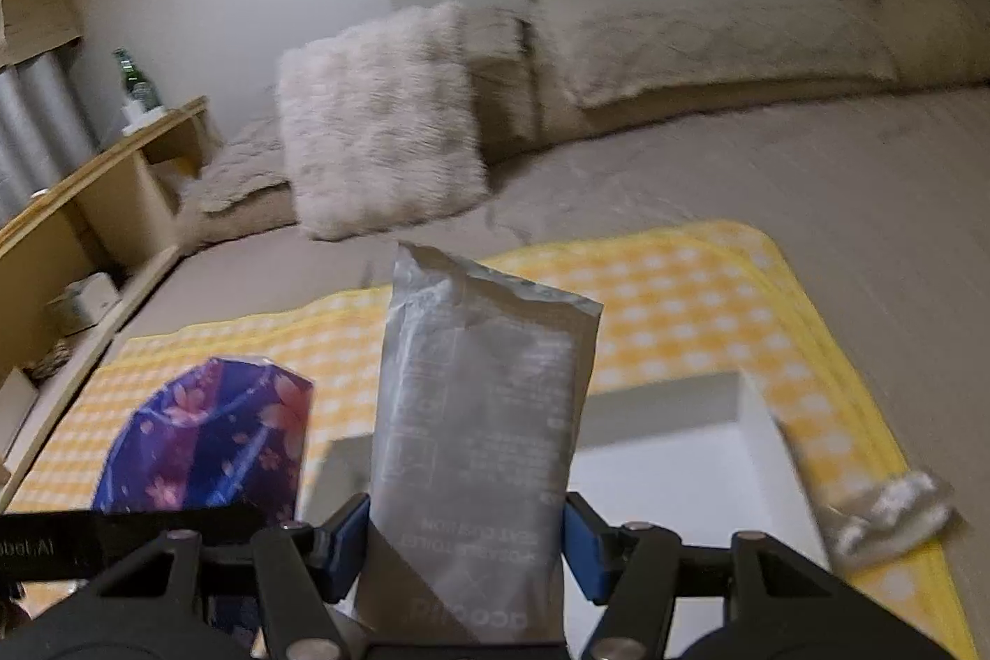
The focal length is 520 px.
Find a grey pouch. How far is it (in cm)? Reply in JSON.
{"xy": [487, 357], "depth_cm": 12.4}
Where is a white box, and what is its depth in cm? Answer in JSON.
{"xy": [693, 455], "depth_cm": 33.5}
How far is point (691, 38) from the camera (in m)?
0.709
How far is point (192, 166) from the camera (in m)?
1.173
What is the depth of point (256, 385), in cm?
17.2
